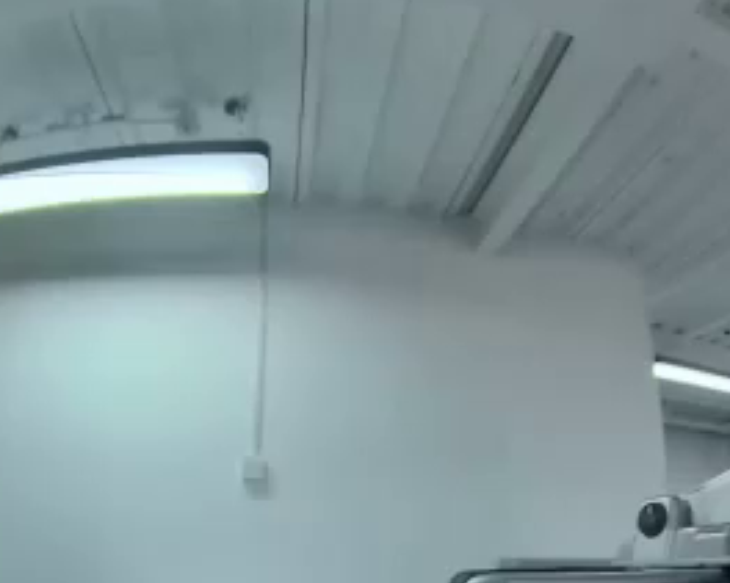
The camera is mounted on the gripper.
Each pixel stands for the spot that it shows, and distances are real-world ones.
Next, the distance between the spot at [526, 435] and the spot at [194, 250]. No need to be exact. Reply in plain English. The Euclidean distance from the spot at [526, 435] to the spot at [194, 250] measures 1.6 meters.
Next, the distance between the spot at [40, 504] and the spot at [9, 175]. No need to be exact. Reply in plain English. The Euclidean distance from the spot at [40, 504] to the spot at [9, 175] measures 1.3 meters.
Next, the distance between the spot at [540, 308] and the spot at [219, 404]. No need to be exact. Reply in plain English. The Euclidean distance from the spot at [540, 308] to the spot at [219, 404] measures 1.5 meters.
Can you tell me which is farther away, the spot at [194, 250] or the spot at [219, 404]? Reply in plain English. Of the spot at [194, 250] and the spot at [219, 404], the more remote from the camera is the spot at [194, 250].
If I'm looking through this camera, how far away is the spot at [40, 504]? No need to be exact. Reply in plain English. The spot at [40, 504] is at a depth of 1.1 meters.
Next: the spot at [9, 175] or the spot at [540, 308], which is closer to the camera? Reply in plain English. Between the spot at [9, 175] and the spot at [540, 308], the lens is nearest to the spot at [9, 175].
